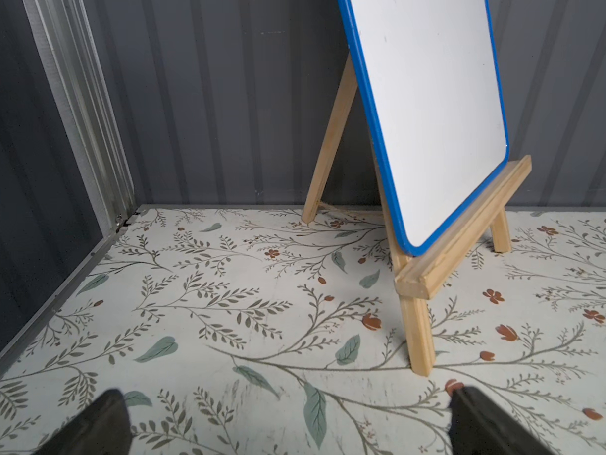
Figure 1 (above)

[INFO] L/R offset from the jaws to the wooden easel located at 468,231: Right 0.128 meters.
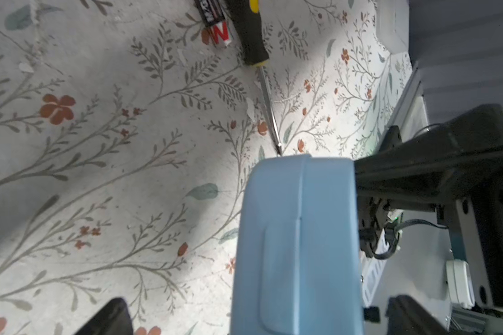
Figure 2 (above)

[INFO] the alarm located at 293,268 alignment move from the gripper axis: Right 0.009 meters, up 0.025 meters.
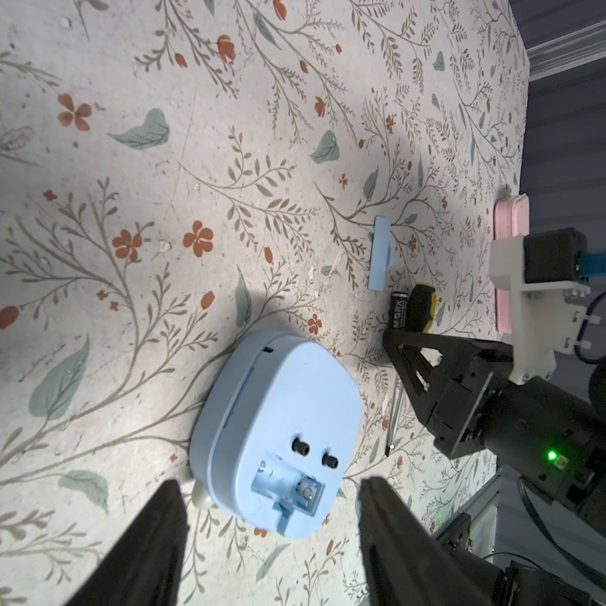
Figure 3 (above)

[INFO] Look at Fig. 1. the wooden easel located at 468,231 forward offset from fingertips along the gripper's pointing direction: 0.140 meters.
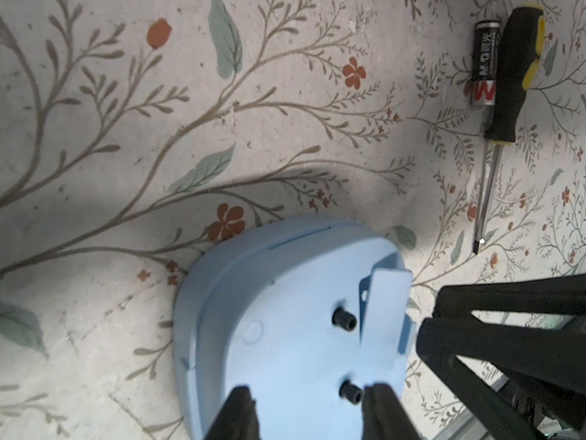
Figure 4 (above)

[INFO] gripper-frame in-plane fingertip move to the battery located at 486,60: Right 0.108 meters, up 0.044 meters.
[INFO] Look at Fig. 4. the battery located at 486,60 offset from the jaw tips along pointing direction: 0.176 meters.
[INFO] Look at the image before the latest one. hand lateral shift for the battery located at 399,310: Right 0.114 meters.
